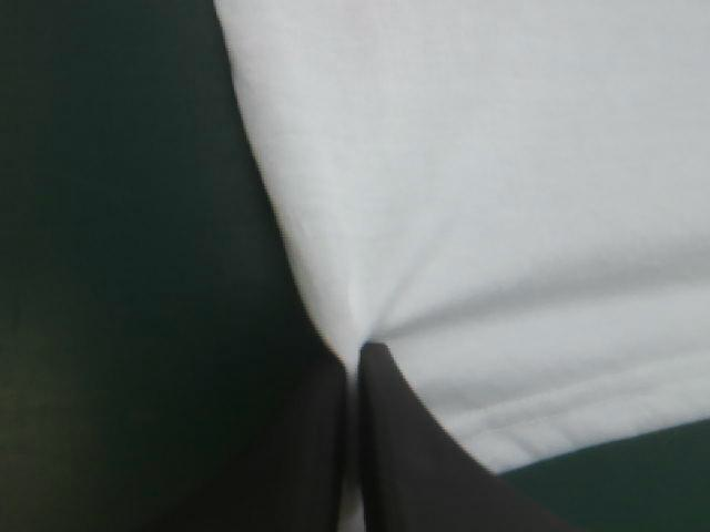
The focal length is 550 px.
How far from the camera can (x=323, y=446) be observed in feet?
0.259

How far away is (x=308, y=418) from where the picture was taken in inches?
3.37

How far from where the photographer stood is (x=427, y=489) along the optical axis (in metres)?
0.067

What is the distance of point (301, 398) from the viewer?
0.303 feet

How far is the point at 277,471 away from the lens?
7.1 cm

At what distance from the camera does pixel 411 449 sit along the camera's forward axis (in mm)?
77
